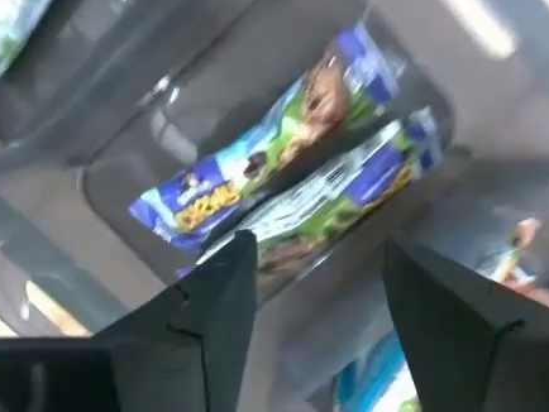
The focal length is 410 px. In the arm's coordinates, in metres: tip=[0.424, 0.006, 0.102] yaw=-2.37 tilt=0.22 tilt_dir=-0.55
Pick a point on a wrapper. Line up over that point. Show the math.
Wrapper: at (344, 89)
Where the gripper would land: (323, 195)
Error right in the image ≈ 0.009 m
Error up in the image ≈ 0.047 m
Image right, in the arm's axes = (cos(yaw), sin(yaw)) = (cos(-2.37), sin(-2.37)) = (-0.717, -0.697)
Image up, in the arm's axes = (-sin(yaw), cos(yaw)) = (0.697, -0.717)
Move = error right × image right + error up × image up = 0.009 × (-0.717, -0.697) + 0.047 × (0.697, -0.717) = (0.026, -0.040) m
Goal = tip + move = (0.424, 0.006) + (0.026, -0.040) = (0.450, -0.034) m
Length of the move = √(0.026² + (-0.040)²) = 0.048 m
Lined up before moving (within 0.02 m)? 0.048 ≥ 0.02, so no
